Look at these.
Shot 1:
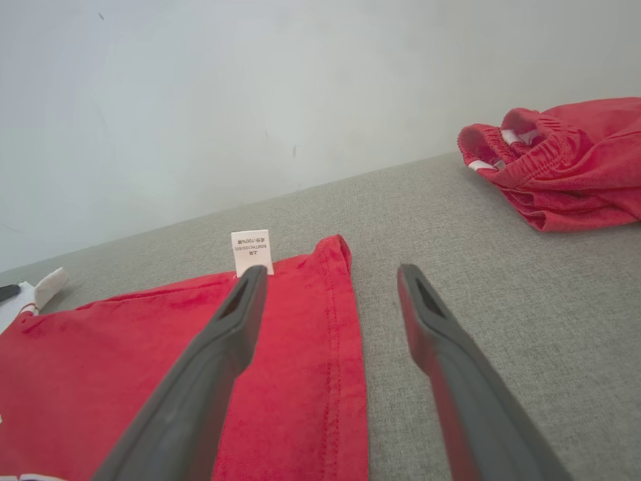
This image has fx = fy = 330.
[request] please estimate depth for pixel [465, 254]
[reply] Around 192 mm
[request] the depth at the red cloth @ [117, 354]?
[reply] Around 204 mm
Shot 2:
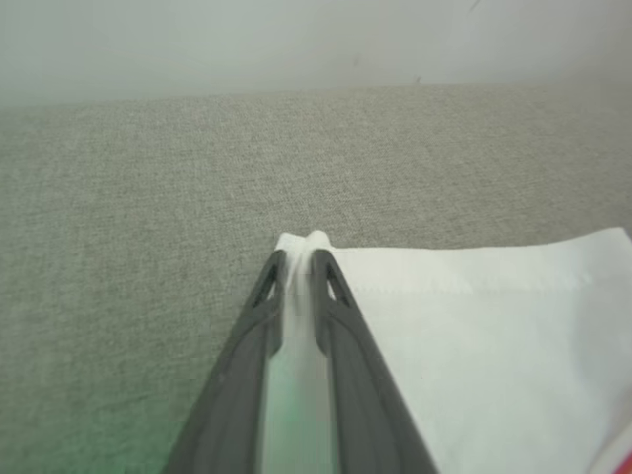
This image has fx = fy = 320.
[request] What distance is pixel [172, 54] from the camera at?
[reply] Around 229 mm
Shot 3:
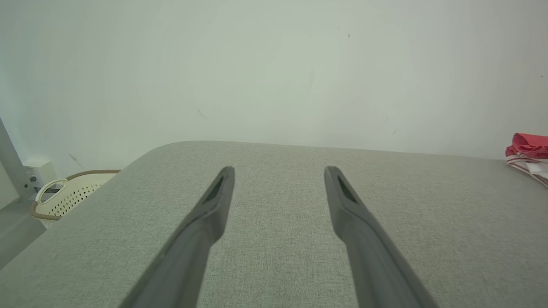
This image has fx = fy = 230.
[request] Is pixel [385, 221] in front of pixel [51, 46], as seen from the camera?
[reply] Yep
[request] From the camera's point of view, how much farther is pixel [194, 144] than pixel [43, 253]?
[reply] Around 245 mm
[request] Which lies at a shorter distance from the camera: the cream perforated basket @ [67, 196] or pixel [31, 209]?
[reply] Pixel [31, 209]
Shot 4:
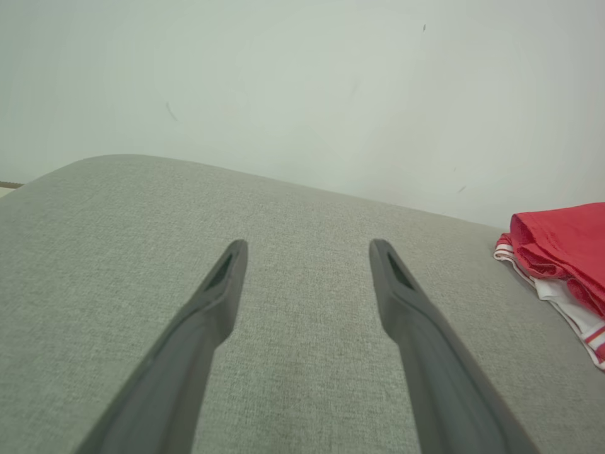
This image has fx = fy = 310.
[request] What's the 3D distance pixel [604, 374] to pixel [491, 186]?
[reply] Around 413 mm
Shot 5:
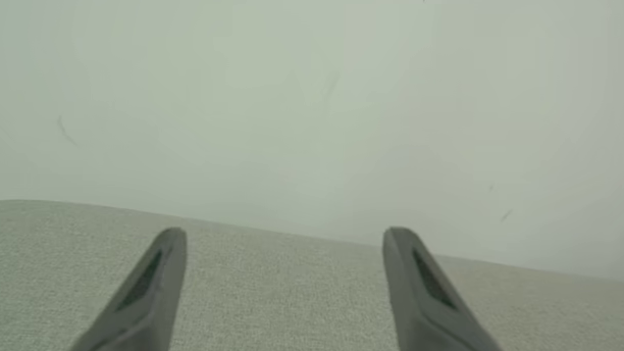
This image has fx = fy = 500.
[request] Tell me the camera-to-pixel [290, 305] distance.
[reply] Around 331 mm
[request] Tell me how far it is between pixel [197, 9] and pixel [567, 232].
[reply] Around 520 mm
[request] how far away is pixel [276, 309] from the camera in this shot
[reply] Around 324 mm
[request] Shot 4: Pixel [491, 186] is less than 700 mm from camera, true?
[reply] Yep
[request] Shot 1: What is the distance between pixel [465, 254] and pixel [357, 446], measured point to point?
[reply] Around 121 mm
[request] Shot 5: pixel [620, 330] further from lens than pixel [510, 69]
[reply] Nope
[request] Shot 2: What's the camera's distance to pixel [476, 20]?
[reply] Around 304 mm
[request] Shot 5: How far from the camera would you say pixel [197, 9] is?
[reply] Around 525 mm
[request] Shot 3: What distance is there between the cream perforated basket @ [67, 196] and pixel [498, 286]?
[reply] Around 942 mm
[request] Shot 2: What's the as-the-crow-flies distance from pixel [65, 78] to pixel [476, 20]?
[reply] Around 361 mm
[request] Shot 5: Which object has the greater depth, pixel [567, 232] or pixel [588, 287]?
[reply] Pixel [567, 232]
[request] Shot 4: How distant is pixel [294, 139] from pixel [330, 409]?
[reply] Around 441 mm
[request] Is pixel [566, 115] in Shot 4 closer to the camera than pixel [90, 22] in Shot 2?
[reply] Nope
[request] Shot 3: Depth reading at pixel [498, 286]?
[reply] Around 199 mm
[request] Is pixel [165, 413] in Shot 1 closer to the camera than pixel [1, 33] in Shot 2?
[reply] Yep
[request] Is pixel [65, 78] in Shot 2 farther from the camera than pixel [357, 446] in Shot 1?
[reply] Yep
